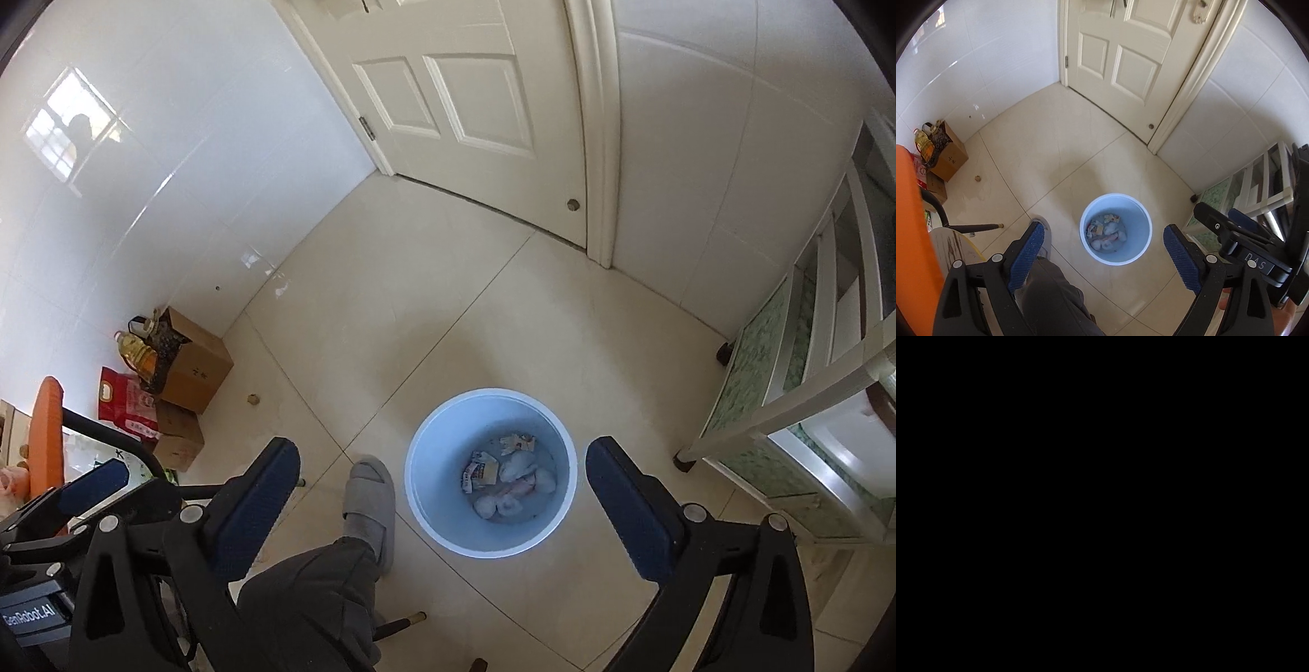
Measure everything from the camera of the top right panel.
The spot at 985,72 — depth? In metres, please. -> About 0.459 m
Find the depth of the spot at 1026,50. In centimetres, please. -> About 49.3 cm
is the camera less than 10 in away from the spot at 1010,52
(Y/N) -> N
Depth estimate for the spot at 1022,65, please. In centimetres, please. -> About 54.9 cm
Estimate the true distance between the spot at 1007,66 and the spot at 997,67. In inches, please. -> About 2.0 in
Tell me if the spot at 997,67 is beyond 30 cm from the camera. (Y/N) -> Y
